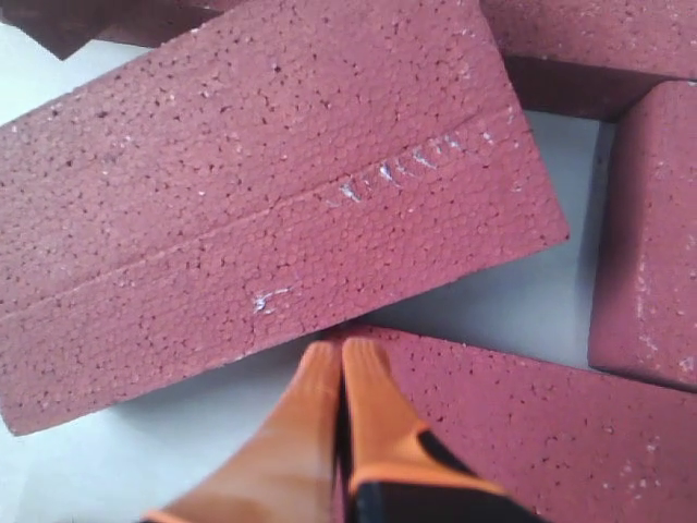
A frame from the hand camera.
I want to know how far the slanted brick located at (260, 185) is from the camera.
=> 19.4 centimetres.
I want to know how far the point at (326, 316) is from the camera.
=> 19.3 centimetres.
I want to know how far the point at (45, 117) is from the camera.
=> 20.7 centimetres.
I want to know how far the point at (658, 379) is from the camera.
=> 19.9 centimetres.
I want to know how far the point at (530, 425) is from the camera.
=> 20.1 centimetres.
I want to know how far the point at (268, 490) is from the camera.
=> 6.4 centimetres.
